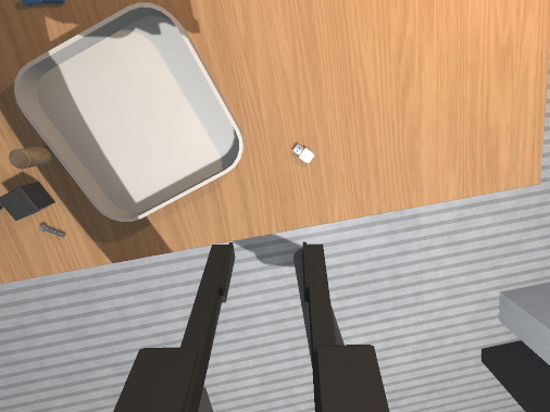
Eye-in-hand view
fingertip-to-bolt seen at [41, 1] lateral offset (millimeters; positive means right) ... -277
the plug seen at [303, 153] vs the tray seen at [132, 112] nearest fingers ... plug
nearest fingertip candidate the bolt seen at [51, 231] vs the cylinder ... cylinder
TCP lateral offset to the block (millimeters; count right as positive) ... -325
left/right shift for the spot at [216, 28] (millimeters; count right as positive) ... -82
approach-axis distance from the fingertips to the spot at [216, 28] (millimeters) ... 331
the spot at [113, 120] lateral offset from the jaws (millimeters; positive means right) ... -222
